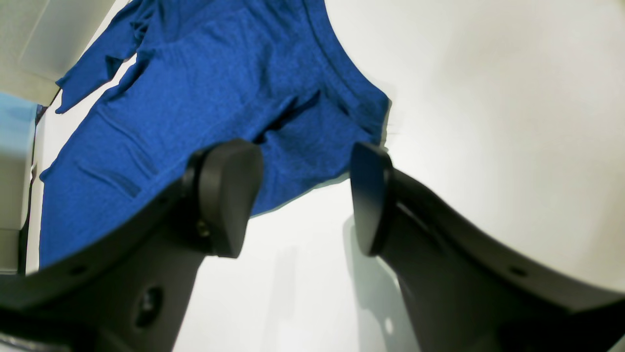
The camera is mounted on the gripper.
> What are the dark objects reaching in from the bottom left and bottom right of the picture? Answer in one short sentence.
They are the fingers of a gripper.
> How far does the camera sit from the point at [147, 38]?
approx. 413 millimeters
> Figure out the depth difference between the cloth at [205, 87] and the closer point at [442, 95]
approx. 138 millimeters
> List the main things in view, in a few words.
Blue cloth, white surface, black gripper fingers
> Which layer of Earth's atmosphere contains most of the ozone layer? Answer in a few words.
The stratosphere
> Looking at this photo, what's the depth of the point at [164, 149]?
approx. 322 millimeters
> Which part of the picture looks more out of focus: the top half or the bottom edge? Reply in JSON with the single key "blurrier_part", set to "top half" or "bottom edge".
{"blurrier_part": "bottom edge"}
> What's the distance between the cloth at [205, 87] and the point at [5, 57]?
approx. 631 millimeters
